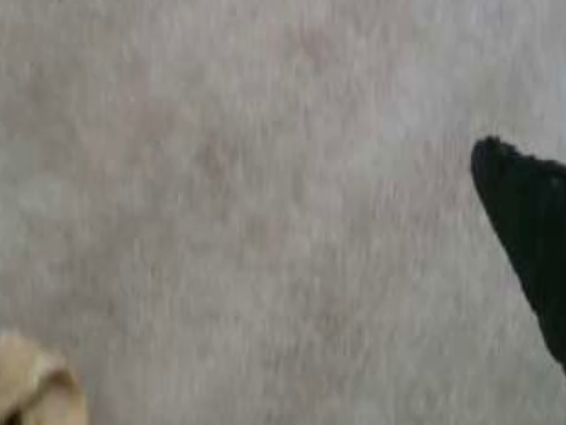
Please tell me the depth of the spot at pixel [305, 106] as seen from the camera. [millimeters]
360 millimeters
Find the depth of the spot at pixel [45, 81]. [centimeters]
30.6 centimeters
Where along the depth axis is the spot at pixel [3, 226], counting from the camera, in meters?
0.282 meters
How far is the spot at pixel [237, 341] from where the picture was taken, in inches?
12.3 inches
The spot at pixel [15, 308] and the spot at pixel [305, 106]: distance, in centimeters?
18.6 centimeters
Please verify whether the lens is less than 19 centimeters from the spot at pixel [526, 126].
No
